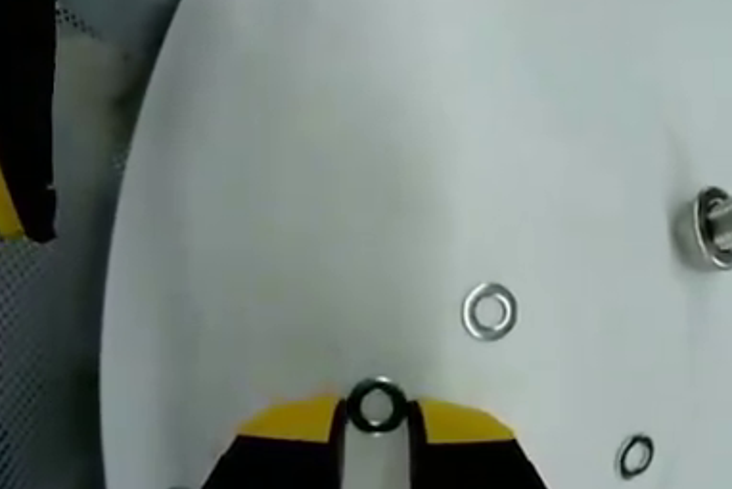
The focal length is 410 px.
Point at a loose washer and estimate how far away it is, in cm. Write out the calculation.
Location: (474, 313)
Edges: (489, 282), (489, 340)
Size in pixels = 340 − 282 = 58 px
Real size ≈ 1.9 cm
Depth = focal length × real size ÷ size in pixels = 410 × 1.9 ÷ 58 = 13.4 cm
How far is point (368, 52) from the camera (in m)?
0.157
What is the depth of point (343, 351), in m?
0.126
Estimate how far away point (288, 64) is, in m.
0.156
